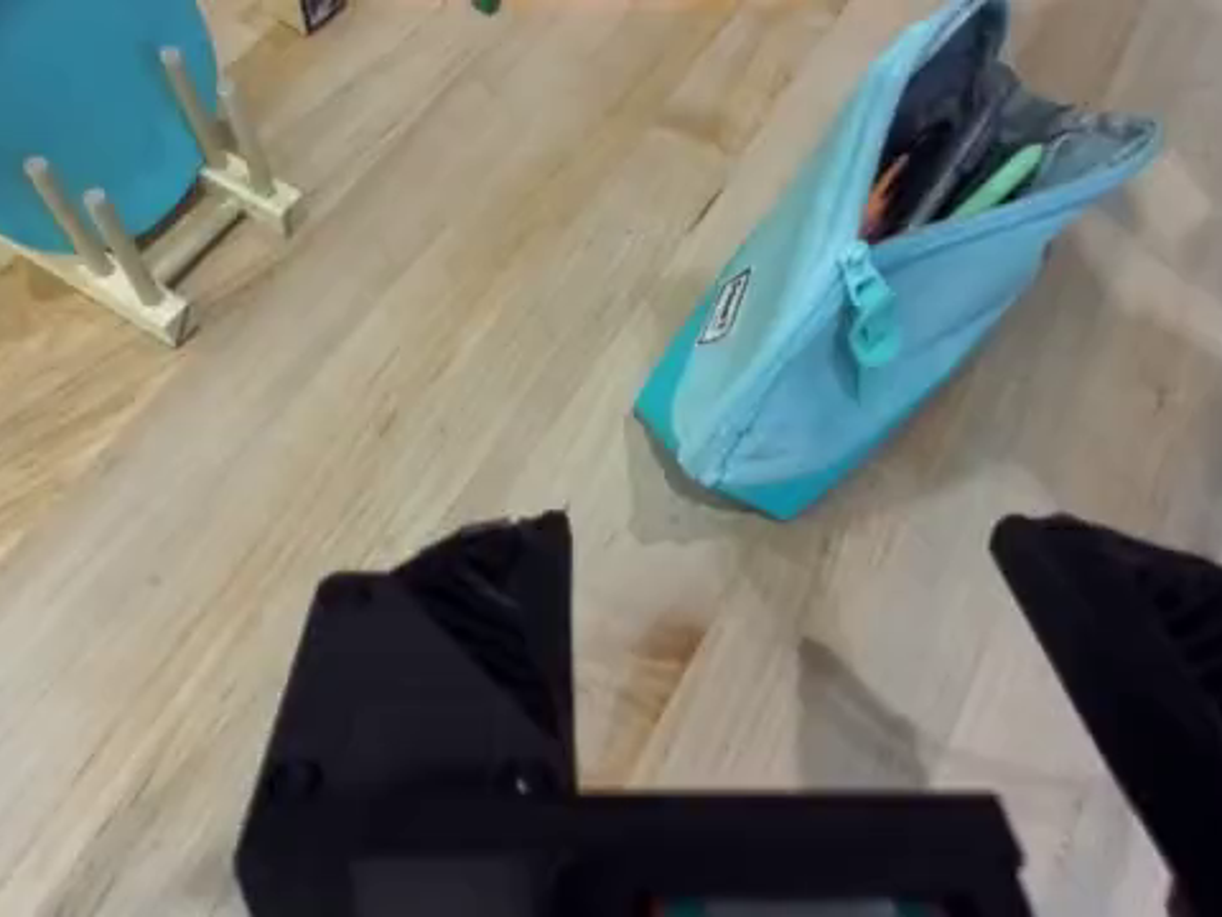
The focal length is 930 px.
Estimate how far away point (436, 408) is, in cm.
36.8
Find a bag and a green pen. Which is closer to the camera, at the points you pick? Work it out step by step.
Bag: pixel (841, 322), depth ≈ 29.7 cm
Green pen: pixel (1017, 177), depth ≈ 37.7 cm
Comparison: 29.7 < 37.7
Answer: bag
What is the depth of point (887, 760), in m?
0.32
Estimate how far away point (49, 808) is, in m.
0.30
